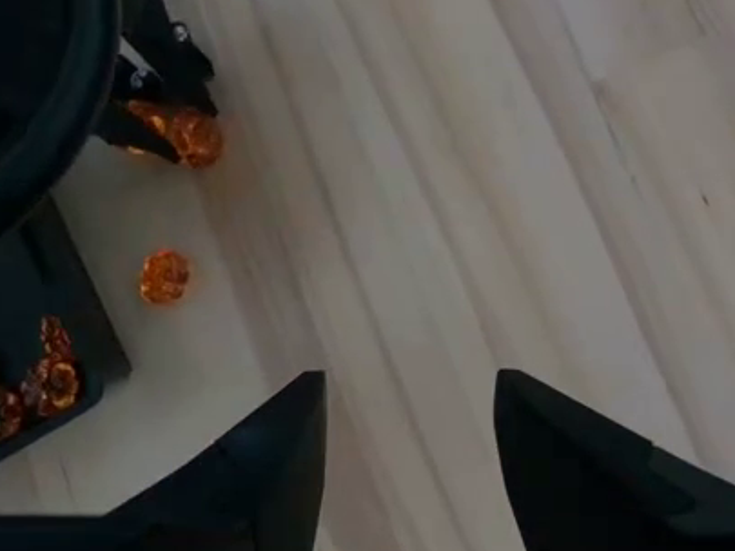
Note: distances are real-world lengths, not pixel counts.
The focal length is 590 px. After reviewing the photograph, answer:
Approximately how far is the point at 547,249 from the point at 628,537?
181 mm

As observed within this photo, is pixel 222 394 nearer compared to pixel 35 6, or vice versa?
pixel 35 6

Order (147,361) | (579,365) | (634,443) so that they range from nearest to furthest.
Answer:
(634,443)
(579,365)
(147,361)

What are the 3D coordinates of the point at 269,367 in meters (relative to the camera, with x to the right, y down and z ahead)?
(-0.040, 0.038, 0.240)

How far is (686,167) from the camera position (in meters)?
0.232

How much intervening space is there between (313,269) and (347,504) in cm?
9.6

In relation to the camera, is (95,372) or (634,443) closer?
(634,443)

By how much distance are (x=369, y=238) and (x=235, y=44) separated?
0.107m

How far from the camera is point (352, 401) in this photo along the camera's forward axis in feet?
0.769

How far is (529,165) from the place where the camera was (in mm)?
239

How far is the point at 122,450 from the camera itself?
243 mm

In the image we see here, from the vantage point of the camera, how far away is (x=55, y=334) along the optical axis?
9.75 inches

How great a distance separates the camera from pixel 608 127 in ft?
0.780

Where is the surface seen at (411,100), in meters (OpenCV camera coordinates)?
(0.018, -0.073, 0.249)

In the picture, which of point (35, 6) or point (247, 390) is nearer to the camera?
point (35, 6)

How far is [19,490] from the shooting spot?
9.67 inches

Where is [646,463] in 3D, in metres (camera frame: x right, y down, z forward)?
(0.033, 0.022, 0.069)

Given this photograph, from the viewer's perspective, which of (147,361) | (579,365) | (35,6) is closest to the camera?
(35,6)

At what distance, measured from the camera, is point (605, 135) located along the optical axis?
0.238 m

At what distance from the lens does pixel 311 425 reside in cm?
8.4

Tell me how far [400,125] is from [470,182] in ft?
0.125

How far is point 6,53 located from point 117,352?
0.153 m

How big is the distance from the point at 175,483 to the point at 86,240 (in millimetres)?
223
